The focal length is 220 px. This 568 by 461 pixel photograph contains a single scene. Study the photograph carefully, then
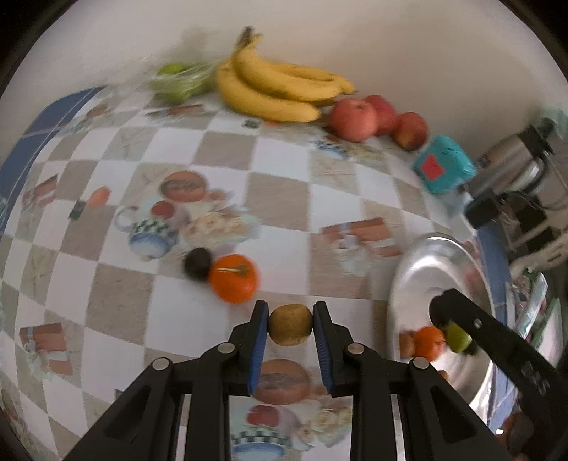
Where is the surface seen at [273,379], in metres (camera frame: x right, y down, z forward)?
(-0.011, 0.102, 0.150)

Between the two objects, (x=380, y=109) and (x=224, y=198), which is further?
(x=380, y=109)

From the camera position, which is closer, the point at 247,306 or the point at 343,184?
the point at 247,306

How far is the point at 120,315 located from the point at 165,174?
0.479 feet

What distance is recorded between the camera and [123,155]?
0.19 m

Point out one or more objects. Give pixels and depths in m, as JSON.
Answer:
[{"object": "stem", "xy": [242, 269], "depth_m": 0.149}, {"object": "shiny round metal tray", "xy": [419, 255], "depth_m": 0.218}, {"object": "small round brownish-yellow fruit", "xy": [290, 325], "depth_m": 0.111}, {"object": "small dark round fruit", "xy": [197, 263], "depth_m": 0.154}, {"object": "checkered patterned tablecloth", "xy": [277, 170], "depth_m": 0.229}, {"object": "teal plastic box", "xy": [444, 165], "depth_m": 0.263}]

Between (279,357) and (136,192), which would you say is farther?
(136,192)

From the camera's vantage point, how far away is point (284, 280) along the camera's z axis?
0.18 metres

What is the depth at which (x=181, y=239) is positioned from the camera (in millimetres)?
175

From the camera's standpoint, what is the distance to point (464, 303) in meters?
0.11

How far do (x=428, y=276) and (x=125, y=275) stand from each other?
12.80 inches

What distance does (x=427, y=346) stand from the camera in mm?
162

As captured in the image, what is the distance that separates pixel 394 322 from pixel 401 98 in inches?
16.78

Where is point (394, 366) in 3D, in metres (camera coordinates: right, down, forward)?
(0.042, 0.046, 0.069)

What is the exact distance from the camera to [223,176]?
8.26 inches

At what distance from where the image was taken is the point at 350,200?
0.788ft

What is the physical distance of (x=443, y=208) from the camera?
0.31m

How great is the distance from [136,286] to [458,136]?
2.186ft
